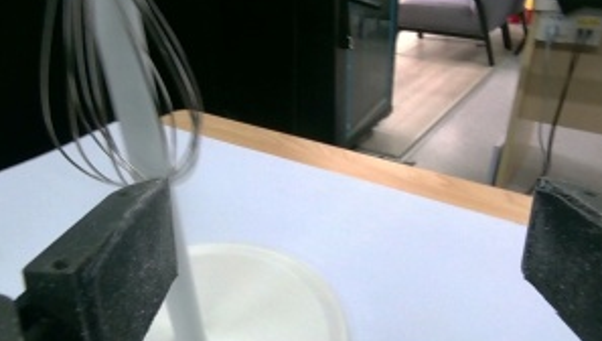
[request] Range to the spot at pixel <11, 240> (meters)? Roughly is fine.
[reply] 0.4m
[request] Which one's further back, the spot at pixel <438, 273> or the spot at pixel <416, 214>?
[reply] the spot at pixel <416, 214>
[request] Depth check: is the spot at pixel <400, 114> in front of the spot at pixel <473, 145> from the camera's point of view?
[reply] nope
